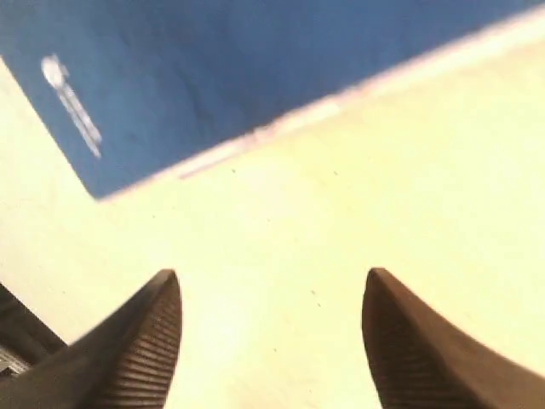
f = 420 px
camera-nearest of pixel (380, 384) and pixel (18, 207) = pixel (380, 384)
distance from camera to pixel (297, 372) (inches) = 9.0
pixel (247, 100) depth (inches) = 6.8
